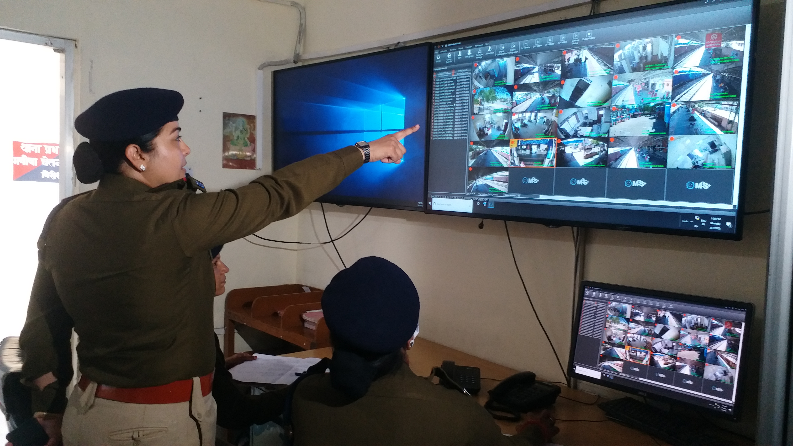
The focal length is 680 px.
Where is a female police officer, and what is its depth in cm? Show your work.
Pixel: (147, 275)
Endpoints: (67, 444), (181, 97)
Size in the image = √((181 - 67)² + (444 - 97)²) = 365 px
True size ≈ 82.2 cm
Distance = focal length · true size / size in the image = 680 · 82.2 / 365 = 153.1 cm
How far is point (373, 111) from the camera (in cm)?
253.1
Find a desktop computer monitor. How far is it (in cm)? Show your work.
Pixel: (663, 345)
Endpoints: (574, 324), (745, 366)
Size in the image = √((745 - 574)² + (366 - 324)²) = 176 px
True size ≈ 44.2 cm
Distance = focal length · true size / size in the image = 680 · 44.2 / 176 = 170.8 cm
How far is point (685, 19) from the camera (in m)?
1.683
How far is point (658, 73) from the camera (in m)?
1.721
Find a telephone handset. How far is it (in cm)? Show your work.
Pixel: (520, 396)
Endpoints: (484, 406), (557, 386)
Size in the image = √((557 - 484)² + (406 - 386)²) = 76 px
True size ≈ 20.7 cm
Distance = focal length · true size / size in the image = 680 · 20.7 / 76 = 185.2 cm
